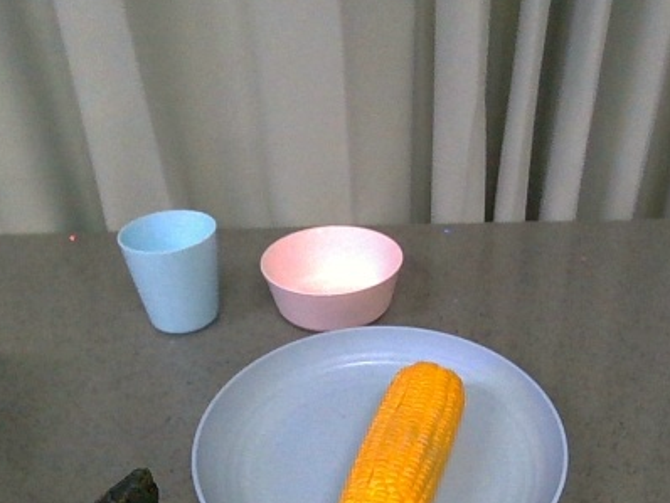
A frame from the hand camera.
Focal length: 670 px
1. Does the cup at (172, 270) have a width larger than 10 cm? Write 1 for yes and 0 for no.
0
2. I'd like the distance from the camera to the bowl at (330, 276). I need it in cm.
59.9 cm
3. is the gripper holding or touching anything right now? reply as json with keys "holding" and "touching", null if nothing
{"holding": null, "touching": null}
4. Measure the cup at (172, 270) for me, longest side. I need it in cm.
10.2 cm
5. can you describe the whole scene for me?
a yellow-orange corn cob sits on a pale bluish-grey plate on a dark speckled tabletop. behind the plate are a light blue cup and a pink bowl, with light grey curtains hanging in the background. a small dark object pokes in at the bottom left edge.
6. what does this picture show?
it shows a corn cob on a plate, with a light blue cup and a pink bowl behind it on a dark table in front of a curtain.
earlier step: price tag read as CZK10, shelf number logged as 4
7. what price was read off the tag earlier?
the tag read CZK10.
